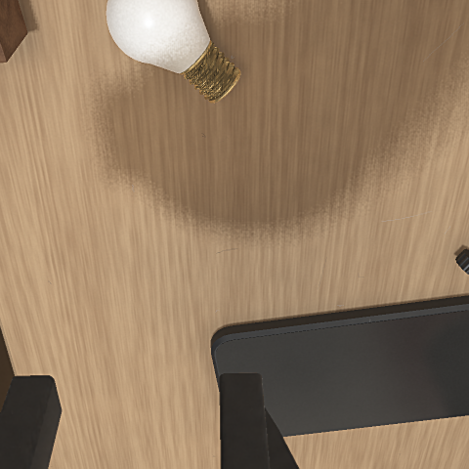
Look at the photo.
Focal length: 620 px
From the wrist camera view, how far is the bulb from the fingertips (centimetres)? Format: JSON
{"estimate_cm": 9.9}
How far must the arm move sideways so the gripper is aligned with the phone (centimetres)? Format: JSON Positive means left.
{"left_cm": -9.6}
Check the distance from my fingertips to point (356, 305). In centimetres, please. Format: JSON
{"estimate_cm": 16.3}
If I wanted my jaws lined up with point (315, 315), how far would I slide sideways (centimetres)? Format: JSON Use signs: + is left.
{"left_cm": -5.8}
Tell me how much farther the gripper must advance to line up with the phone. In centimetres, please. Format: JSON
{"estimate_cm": 10.9}
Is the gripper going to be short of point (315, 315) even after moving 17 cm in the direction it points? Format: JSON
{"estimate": false}
